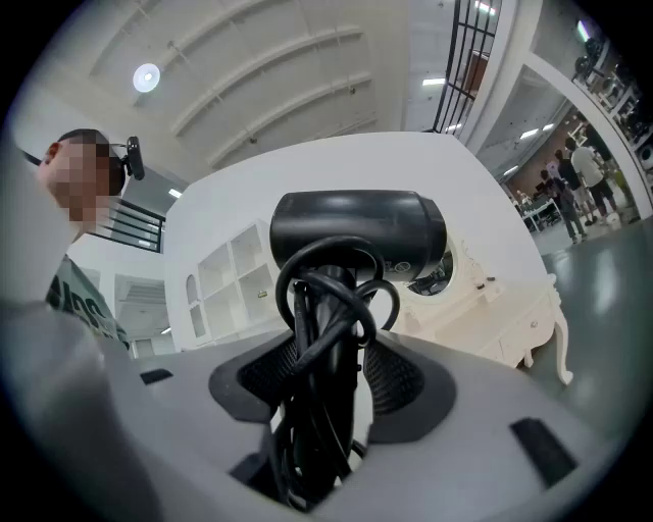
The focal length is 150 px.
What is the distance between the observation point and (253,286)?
40.15 inches

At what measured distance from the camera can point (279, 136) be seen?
3432mm

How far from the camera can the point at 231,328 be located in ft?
3.564

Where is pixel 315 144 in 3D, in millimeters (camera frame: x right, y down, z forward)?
(-131, -1143, 1348)

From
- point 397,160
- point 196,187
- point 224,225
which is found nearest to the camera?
point 397,160

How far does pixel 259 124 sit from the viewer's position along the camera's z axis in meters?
3.315

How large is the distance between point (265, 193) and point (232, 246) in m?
0.633

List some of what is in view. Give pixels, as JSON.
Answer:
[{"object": "black cord", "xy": [328, 305]}, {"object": "black hair dryer", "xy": [357, 229]}]

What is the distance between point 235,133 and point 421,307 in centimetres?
561.7

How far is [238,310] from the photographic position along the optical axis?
1139mm

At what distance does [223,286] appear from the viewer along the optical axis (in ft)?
3.181

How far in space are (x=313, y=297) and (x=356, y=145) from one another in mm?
1576

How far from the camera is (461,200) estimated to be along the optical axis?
35.02 inches

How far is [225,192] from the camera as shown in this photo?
60.43 inches

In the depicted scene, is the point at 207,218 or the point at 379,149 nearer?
the point at 379,149

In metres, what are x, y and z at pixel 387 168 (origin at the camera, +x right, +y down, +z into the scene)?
(0.471, -0.717, 1.102)

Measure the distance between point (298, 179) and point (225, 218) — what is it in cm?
86.7

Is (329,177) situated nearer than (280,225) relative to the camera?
No
